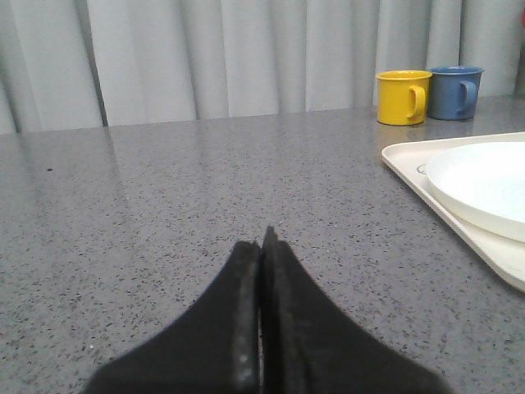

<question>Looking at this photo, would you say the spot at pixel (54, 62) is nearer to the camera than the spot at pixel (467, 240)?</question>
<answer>no</answer>
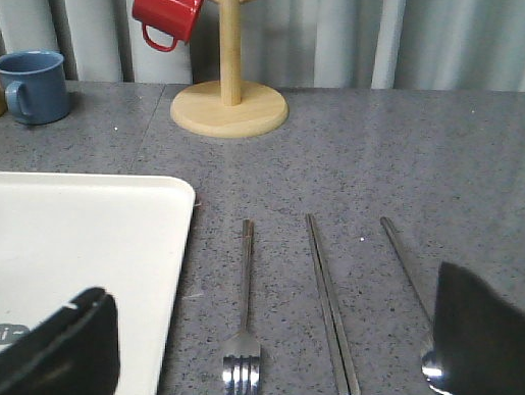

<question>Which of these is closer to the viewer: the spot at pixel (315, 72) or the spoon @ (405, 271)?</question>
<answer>the spoon @ (405, 271)</answer>
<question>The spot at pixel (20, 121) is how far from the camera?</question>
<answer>approximately 595 mm</answer>
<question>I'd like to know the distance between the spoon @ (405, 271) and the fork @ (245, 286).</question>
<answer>approximately 132 mm</answer>
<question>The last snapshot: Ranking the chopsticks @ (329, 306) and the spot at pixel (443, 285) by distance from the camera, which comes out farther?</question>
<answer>the chopsticks @ (329, 306)</answer>
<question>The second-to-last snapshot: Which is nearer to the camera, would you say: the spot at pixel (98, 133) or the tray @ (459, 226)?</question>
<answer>the tray @ (459, 226)</answer>
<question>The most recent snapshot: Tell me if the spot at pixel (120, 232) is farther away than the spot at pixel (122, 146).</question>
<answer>no</answer>
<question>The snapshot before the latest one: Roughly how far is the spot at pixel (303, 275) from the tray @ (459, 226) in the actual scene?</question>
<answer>approximately 234 mm</answer>
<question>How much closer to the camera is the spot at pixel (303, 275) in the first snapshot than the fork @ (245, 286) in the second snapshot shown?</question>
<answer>293 mm</answer>
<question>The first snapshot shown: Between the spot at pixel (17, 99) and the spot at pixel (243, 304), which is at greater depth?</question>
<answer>the spot at pixel (17, 99)</answer>
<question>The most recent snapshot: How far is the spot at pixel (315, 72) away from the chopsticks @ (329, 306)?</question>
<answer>approximately 426 mm</answer>
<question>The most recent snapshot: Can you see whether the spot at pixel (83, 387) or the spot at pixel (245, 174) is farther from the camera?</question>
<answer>the spot at pixel (245, 174)</answer>
